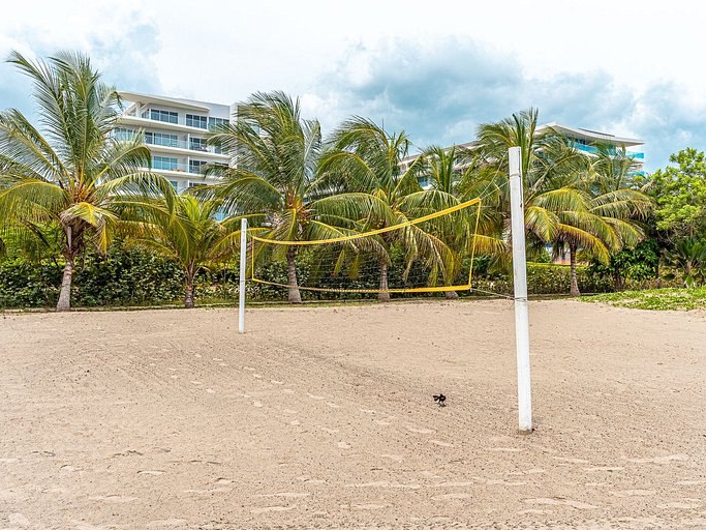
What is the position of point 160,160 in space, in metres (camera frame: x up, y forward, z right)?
(8.33, 42.11, -15.41)

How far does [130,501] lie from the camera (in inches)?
101

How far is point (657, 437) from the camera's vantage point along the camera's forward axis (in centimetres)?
344

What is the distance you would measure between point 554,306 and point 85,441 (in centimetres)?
1221

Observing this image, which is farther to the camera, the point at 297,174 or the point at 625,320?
the point at 297,174

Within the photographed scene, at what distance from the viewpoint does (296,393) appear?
182 inches

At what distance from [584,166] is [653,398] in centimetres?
1715

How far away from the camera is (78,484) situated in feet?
9.11

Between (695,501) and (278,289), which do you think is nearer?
(695,501)

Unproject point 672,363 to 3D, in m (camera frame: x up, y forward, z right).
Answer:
(-1.14, 5.98, 3.70)

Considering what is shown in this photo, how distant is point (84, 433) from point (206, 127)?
4379 cm

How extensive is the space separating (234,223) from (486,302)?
7549 millimetres

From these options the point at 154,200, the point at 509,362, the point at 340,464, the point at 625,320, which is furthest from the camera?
the point at 154,200

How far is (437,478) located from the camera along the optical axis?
2.81 meters

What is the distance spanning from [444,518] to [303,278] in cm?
1536

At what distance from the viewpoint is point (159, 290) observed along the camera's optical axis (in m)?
15.5

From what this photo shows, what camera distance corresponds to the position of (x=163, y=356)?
6.28m

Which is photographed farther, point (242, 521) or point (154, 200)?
point (154, 200)

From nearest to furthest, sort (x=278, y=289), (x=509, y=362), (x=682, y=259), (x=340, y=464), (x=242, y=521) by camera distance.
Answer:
(x=242, y=521), (x=340, y=464), (x=509, y=362), (x=278, y=289), (x=682, y=259)

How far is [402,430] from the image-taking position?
364 centimetres

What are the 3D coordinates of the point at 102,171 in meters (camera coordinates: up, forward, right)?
(2.29, 12.86, -6.11)

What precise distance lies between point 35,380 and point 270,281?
11.8 m

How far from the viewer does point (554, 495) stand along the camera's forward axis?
257cm
